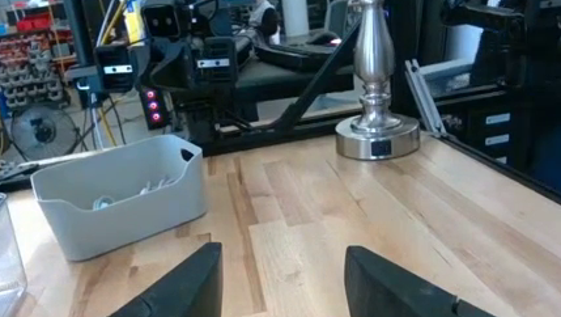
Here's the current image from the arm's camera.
Question: How much further from the lens than pixel (x=234, y=283) is pixel (x=245, y=225)? Measure in cm.
Answer: Approximately 6.8 cm

Question: Pixel (x=375, y=176) is how far from the camera? Measure in cm.
Answer: Approximately 43.8 cm

Question: Depth of pixel (x=464, y=16) from the viewer? Measure in cm.
Answer: Approximately 62.7 cm

Question: the depth at pixel (x=289, y=231)? Measure in cm.
Answer: Approximately 37.0 cm

